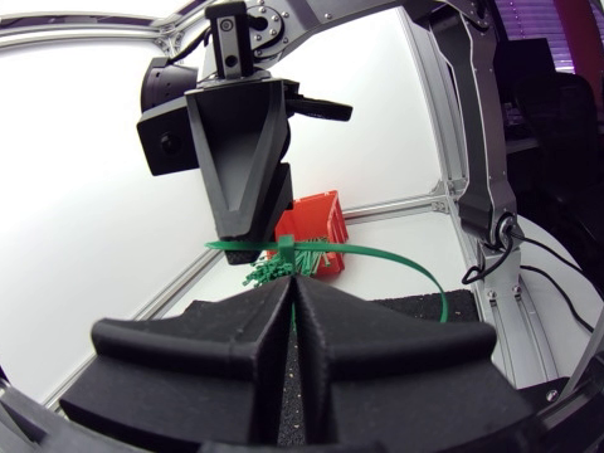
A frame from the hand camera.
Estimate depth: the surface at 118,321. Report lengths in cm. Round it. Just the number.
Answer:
4
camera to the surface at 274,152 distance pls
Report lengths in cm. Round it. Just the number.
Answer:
12
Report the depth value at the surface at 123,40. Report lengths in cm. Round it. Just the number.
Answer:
59
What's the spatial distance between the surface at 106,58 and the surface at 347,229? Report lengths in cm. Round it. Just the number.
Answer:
85
